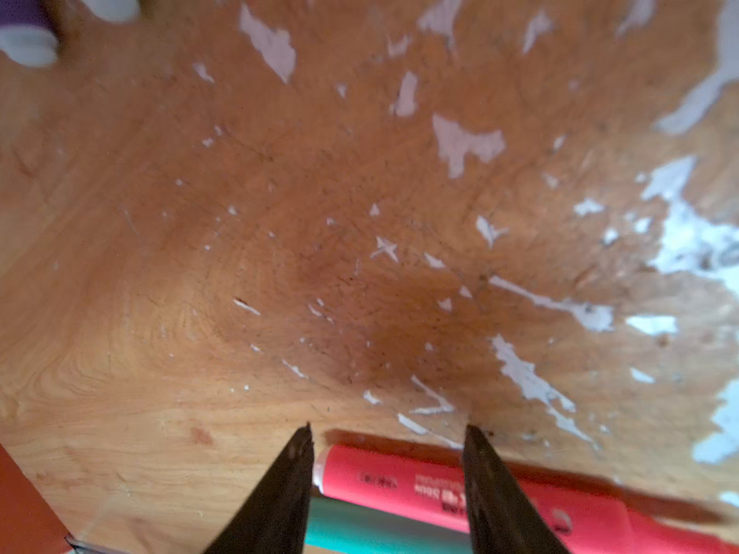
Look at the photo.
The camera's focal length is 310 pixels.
Query: depth from camera for point <666, 478>
Options: 1.9 cm | 3.9 cm | 8.1 cm
Result: 8.1 cm
Query: Point <610, 125> and point <409, 524>: distance?
Options: 1.5 cm | 6.5 cm | 13.7 cm | 3.1 cm
Result: 13.7 cm
Query: Measure point <666, 478> to point <540, 227>, straight line.
Options: 10.8 cm | 7.3 cm
Result: 7.3 cm
Query: I need to know: is point <488, 226> over 20 cm from the camera?
Options: No | Yes
Result: No
Query: Give me the direct distance from point <37, 417> to point <488, 226>.
Options: 156.3 cm | 59.6 cm | 36.8 cm | 96.5 cm
Result: 36.8 cm
Query: Which is closer to the camera if you compare point <424, 452> and point <37, 417>?
Options: point <37, 417> | point <424, 452>
Result: point <424, 452>
